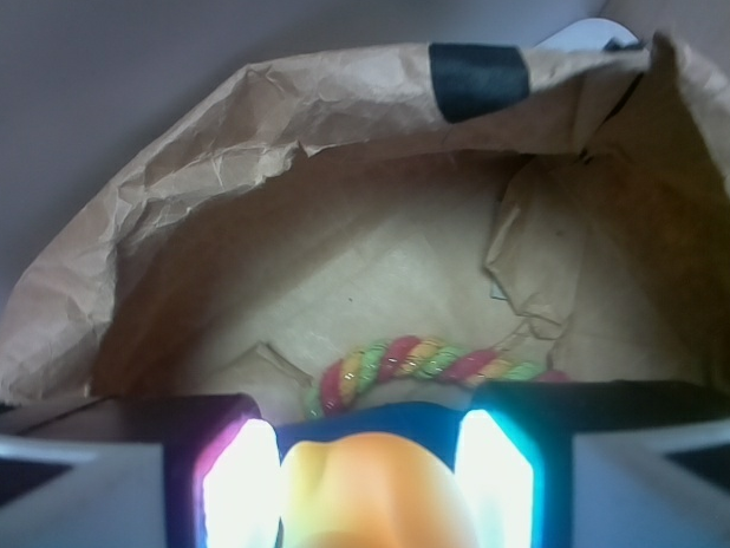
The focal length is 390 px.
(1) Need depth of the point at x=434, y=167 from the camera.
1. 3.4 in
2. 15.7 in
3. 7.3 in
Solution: 3. 7.3 in
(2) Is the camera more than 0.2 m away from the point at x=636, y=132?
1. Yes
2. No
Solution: 2. No
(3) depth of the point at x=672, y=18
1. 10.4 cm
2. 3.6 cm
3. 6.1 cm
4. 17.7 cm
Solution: 4. 17.7 cm
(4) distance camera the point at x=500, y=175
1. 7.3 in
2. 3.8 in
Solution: 1. 7.3 in
